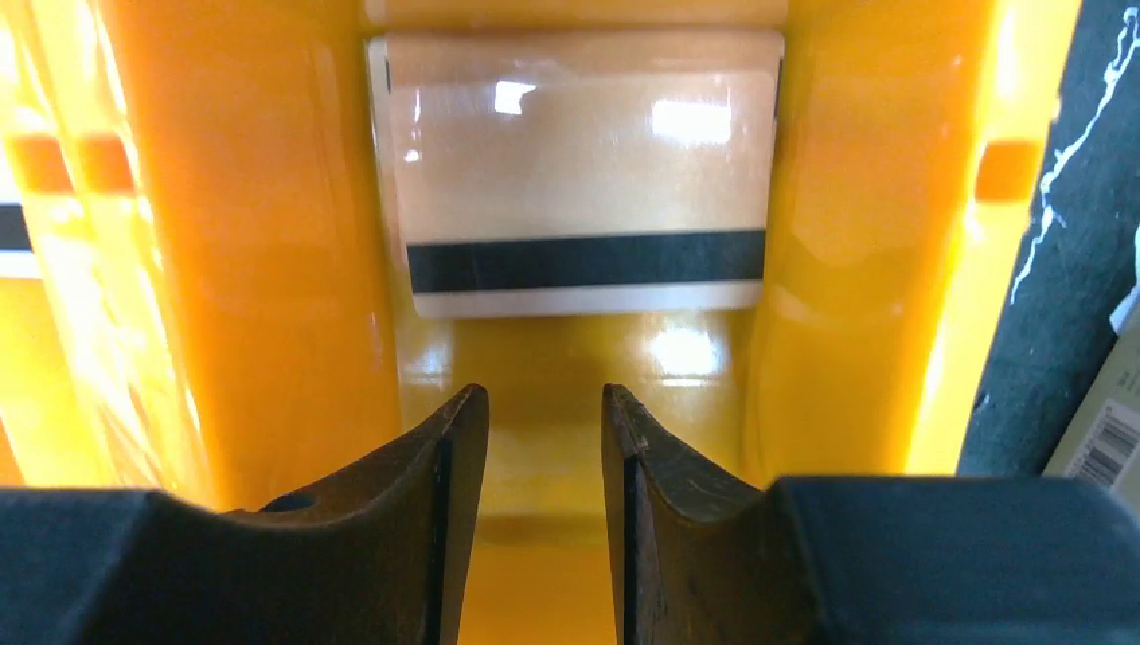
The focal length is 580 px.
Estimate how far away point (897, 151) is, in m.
0.086
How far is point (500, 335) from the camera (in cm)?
15.7
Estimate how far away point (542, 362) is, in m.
0.160
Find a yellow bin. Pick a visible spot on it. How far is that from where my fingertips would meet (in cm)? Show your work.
Where the fingertips would meet: at (540, 397), depth ≈ 14.9 cm
Yellow bin: at (378, 202), depth ≈ 14.3 cm
Forward = object depth - fingertip depth = 14.3 - 14.9 = -0.6 cm
Right of the fingertips ≈ -4.0 cm
Down from the fingertips ≈ -4.9 cm
Straight-line distance = sqrt(forward^2 + right^2 + down^2) = sqrt((-0.6)^2 + (-4.0)^2 + (-4.9)^2) = 6.4 cm
